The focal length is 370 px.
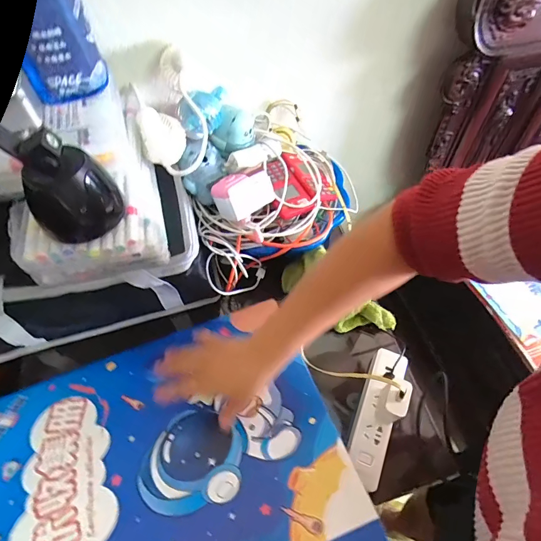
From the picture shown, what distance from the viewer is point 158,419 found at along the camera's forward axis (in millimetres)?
485

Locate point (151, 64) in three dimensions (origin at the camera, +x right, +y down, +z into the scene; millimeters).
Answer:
(-183, -316, 564)

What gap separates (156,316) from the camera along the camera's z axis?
0.62 m

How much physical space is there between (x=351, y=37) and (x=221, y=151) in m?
0.32

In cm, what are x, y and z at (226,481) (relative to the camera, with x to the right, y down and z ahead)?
(-5.2, 24.7, 42.9)

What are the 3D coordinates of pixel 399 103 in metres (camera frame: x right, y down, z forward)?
(0.262, -0.340, 0.747)

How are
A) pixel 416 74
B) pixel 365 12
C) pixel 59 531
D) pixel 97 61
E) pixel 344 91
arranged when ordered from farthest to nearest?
1. pixel 344 91
2. pixel 416 74
3. pixel 365 12
4. pixel 97 61
5. pixel 59 531

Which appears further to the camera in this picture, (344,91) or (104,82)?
(344,91)

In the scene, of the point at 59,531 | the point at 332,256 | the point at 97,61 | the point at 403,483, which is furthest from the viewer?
the point at 403,483

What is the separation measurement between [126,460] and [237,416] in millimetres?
146

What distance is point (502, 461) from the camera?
269 millimetres

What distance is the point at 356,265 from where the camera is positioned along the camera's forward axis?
1.180ft

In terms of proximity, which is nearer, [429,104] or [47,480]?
[47,480]

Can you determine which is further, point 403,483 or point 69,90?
point 403,483

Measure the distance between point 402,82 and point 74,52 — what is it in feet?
1.83

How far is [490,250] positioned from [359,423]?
33.0 centimetres

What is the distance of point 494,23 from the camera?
0.56 m

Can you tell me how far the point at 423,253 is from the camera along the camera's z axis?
333 millimetres

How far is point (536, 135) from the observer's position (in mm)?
781

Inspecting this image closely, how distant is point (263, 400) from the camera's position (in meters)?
0.49

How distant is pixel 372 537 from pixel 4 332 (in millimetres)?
546

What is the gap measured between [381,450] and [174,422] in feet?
0.90

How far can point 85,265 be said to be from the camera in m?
0.42
